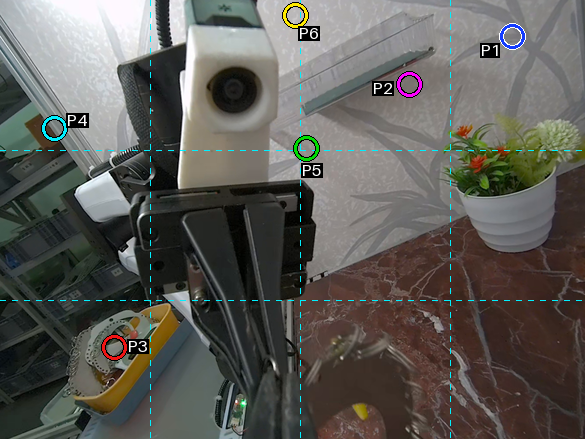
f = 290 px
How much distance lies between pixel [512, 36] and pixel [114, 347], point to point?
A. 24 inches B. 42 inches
B.
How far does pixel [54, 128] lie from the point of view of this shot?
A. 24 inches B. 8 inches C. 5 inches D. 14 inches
A.
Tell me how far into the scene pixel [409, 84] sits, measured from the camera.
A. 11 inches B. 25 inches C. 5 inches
B.
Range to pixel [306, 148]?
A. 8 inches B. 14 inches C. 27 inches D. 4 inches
C.
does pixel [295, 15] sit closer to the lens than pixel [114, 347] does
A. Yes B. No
A.
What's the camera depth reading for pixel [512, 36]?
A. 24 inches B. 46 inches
A.
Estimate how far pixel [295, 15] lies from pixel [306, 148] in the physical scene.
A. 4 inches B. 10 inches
B.
